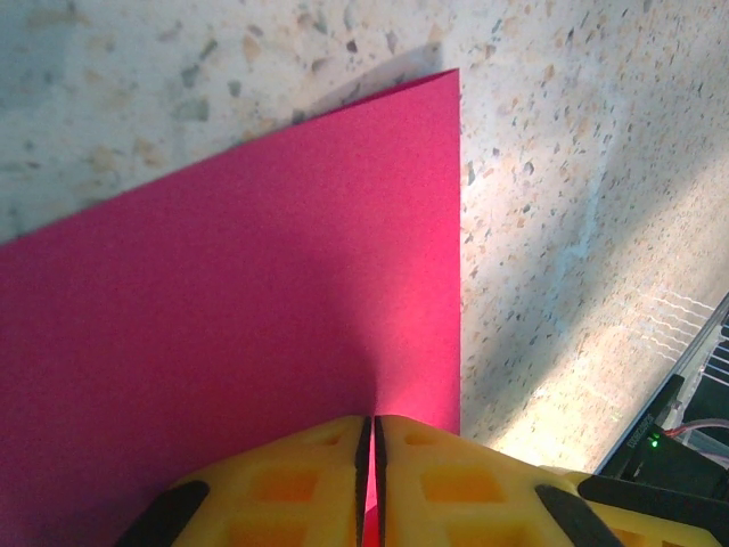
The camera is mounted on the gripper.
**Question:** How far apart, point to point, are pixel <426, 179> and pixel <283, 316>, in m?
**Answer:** Approx. 0.032 metres.

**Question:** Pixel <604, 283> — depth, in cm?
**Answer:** Approx. 17.0 centimetres.

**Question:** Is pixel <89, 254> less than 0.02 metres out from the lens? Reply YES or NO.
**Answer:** NO.

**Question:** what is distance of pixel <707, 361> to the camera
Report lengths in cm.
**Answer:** Approx. 62.2 centimetres.

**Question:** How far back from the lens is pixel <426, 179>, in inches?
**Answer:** Approx. 2.9 inches.

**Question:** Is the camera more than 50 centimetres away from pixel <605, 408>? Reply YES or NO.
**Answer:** NO.

